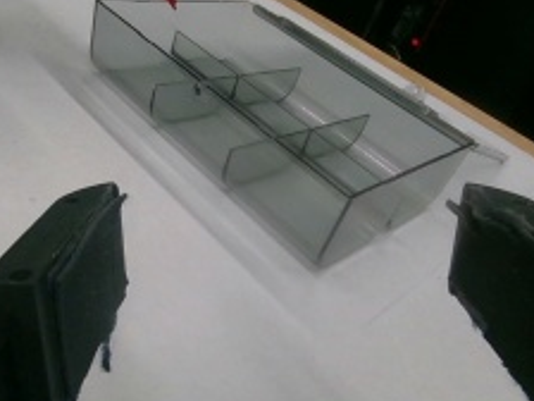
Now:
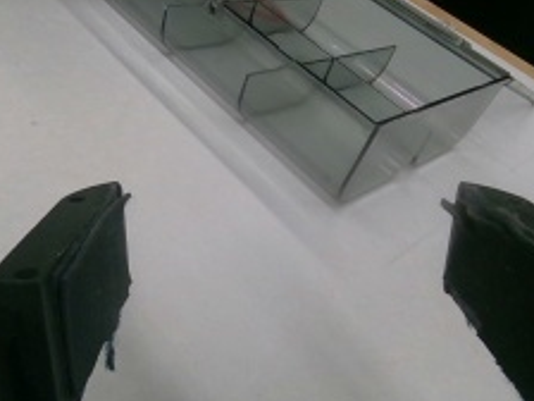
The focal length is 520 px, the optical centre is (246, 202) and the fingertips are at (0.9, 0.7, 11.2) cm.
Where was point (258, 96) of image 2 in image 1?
[241, 166]
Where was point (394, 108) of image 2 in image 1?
[368, 176]
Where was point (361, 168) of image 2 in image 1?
[338, 233]
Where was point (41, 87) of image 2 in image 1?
[38, 163]
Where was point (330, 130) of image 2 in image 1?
[308, 197]
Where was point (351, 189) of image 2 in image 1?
[330, 254]
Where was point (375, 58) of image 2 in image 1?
[350, 126]
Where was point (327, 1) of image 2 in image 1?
[305, 72]
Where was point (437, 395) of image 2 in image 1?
out of view
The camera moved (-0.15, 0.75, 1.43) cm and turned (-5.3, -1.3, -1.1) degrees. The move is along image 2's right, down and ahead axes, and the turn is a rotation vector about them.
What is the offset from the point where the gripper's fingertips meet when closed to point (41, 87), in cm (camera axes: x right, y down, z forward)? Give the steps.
In image 1: (38, 163)
Lens distortion: small
Without the rotation = (38, 163) rotated by (5.3, 1.3, 1.1) degrees = (50, 111)
Parallax in y = 111 - 87 = 24 px
Pixels from centre = 111 - 202 = -91 px
Depth = (focal length * move down - pixels from centre * move ahead) / parallax = (520 * 0.75 - (-91) * 1.43) / 24 = (390 - (-130.13)) / 24 = 520.13 / 24 = 21.7 cm
Right of the camera = (x - centre x) * depth / focal length = (41 - 246) * 21.7 / 520 = -8.6 cm
Down from the camera = (y - centre y) * depth / focal length = (87 - 202) * 21.7 / 520 = -4.8 cm
Offset = (right, down, depth) - fingertips = (-8.6, -4.8, 21.7) - (0.9, 0.7, 11.2) = (-9.5, -5.5, 10.5) cm
Between the fingers? no
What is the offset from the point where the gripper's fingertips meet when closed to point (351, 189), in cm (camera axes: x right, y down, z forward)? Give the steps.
In image 1: (330, 254)
Lens distortion: small
Without the rotation = (330, 254) rotated by (5.3, 1.3, 1.1) degrees = (341, 208)
Parallax in y = 208 - 189 = 19 px
Pixels from centre = 208 - 202 = 6 px
Depth = (focal length * move down - pixels from centre * move ahead) / parallax = (520 * 0.75 - 6 * 1.43) / 19 = (390 - 8.58) / 19 = 381.42 / 19 = 20.1 cm
Right of the camera = (x - centre x) * depth / focal length = (351 - 246) * 20.1 / 520 = 4.1 cm
Down from the camera = (y - centre y) * depth / focal length = (189 - 202) * 20.1 / 520 = -0.5 cm
Offset = (right, down, depth) - fingertips = (4.1, -0.5, 20.1) - (0.9, 0.7, 11.2) = (3.2, -1.2, 8.9) cm
Between the fingers? no
